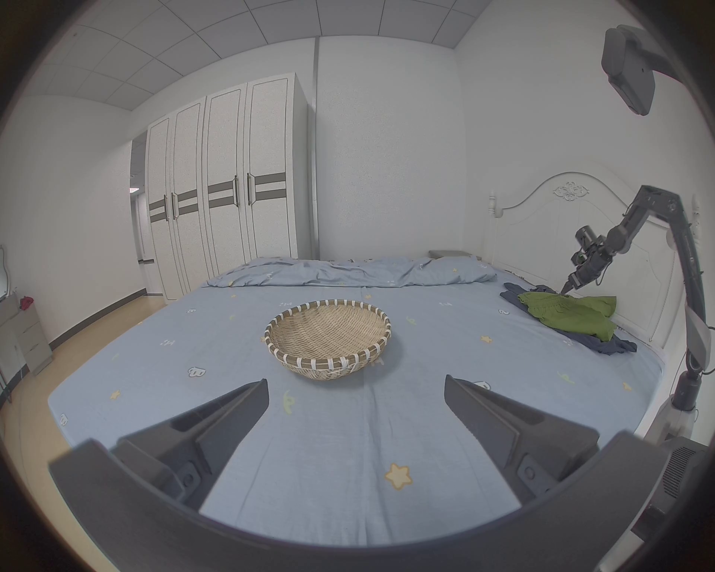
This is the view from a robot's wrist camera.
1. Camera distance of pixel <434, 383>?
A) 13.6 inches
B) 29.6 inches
A
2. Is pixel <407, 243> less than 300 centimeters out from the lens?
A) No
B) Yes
B
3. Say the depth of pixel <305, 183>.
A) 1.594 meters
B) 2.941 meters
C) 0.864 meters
A
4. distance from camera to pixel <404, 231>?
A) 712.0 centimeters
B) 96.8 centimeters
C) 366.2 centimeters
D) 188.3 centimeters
D
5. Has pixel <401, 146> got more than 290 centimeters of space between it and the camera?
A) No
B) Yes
A
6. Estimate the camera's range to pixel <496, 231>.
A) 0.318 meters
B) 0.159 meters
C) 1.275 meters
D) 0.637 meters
C
